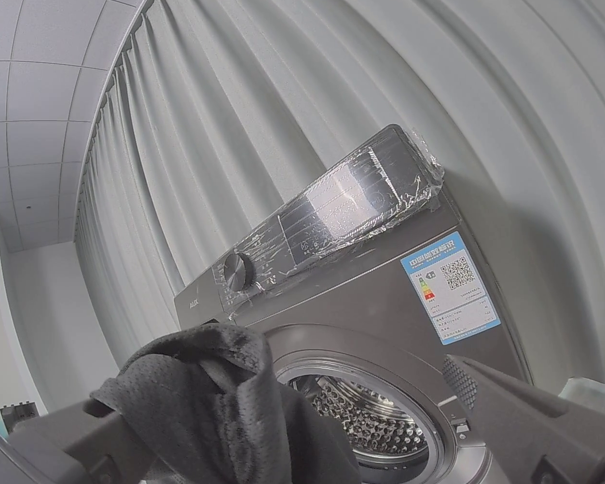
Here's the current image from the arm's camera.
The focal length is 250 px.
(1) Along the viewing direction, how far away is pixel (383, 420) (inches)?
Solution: ~21.2 in
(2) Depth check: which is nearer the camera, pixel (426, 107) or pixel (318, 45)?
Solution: Pixel (426, 107)
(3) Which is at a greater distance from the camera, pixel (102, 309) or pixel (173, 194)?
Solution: Pixel (102, 309)
